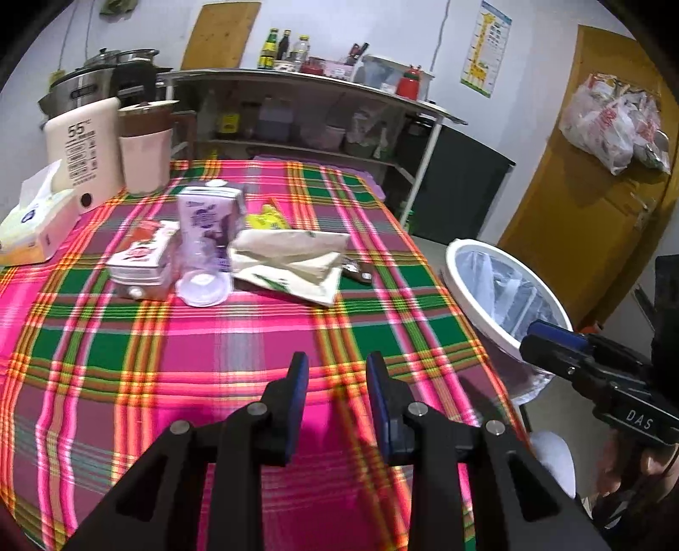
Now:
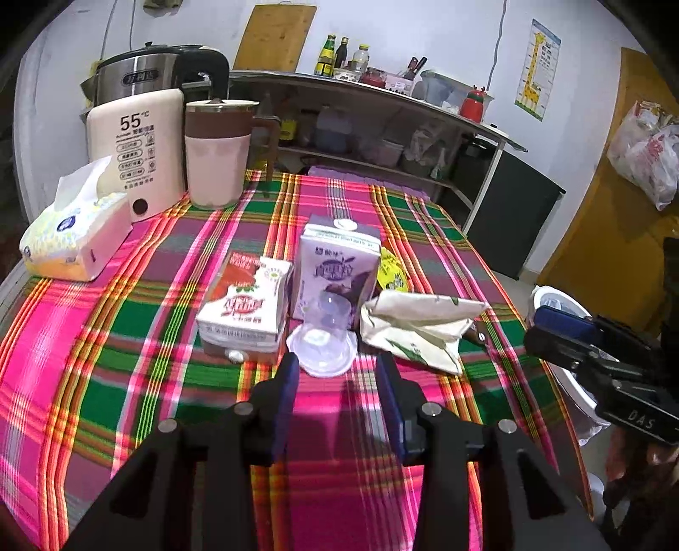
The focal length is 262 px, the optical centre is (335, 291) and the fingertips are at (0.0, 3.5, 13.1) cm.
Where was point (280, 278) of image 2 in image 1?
[173, 234]
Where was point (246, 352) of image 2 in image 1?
[141, 288]
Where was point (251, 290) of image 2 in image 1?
[149, 243]
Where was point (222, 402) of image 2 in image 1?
[125, 329]
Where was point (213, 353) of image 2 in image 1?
[124, 296]
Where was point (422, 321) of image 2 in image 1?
[289, 258]
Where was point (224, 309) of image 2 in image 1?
[126, 255]
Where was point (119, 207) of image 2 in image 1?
[68, 201]
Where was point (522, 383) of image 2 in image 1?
[418, 320]
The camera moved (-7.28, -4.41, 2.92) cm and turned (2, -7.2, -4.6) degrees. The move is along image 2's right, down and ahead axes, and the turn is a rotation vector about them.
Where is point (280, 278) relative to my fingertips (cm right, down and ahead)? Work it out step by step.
Same point in image 1: (173, 234)
Lens distortion: too large to triangulate
Depth ≈ 17.7 cm
Right of the camera = (x - centre x) × depth / focal length = (280 - 335) × 17.7 / 262 = -3.7 cm
Down from the camera = (y - centre y) × depth / focal length = (278 - 291) × 17.7 / 262 = -0.9 cm
Offset = (right, down, depth) - fingertips = (-3.7, -0.9, 17.7) - (0.0, 3.5, 13.1) = (-3.7, -4.4, 4.6) cm
Between the fingers? no
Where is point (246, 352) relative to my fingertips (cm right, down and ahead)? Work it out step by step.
Same point in image 1: (141, 288)
Lens distortion: too large to triangulate
Depth ≈ 14.9 cm
Right of the camera ≈ -5.4 cm
Down from the camera ≈ 3.7 cm
Offset = (right, down, depth) - fingertips = (-5.4, 3.7, 14.9) - (0.0, 3.5, 13.1) = (-5.4, 0.2, 1.8) cm
Between the fingers? no
